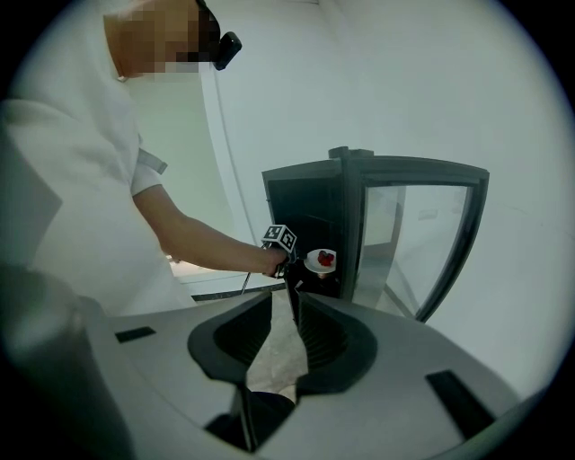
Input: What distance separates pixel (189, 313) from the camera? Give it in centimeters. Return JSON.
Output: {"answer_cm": 6.2}
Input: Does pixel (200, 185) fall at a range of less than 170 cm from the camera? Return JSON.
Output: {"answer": true}
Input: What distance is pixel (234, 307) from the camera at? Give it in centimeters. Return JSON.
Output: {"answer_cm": 7.7}
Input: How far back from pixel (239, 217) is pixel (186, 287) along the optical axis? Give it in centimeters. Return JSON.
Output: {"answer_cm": 20.0}
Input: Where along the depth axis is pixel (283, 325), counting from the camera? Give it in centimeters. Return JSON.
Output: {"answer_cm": 96.8}
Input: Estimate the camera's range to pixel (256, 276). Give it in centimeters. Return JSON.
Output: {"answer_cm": 119.8}
